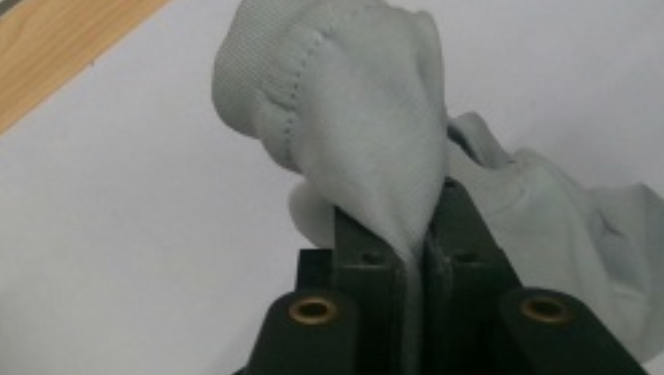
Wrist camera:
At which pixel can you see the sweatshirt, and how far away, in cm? (354,92), 9 cm
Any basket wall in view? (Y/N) N.
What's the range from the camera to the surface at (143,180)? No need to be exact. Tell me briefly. 36 cm, roughly.
